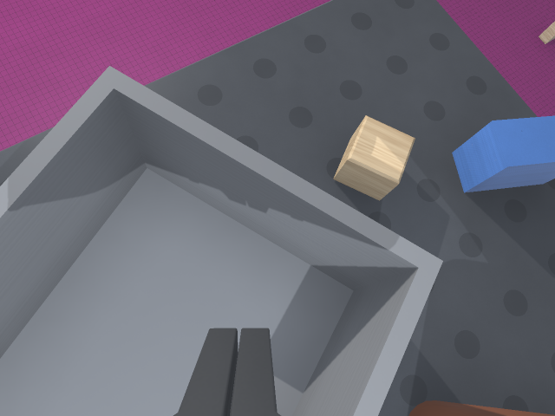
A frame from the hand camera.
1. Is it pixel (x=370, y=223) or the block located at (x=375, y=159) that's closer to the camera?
pixel (x=370, y=223)
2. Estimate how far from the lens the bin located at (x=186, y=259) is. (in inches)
I'd estimate 9.3 in.
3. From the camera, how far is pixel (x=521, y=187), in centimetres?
Looks like 28.5 cm.
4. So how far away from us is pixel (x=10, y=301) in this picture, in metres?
Estimated at 0.186 m.
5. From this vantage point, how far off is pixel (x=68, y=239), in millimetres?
206 mm.
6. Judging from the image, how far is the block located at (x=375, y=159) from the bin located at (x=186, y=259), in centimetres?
The distance is about 12.4 cm.
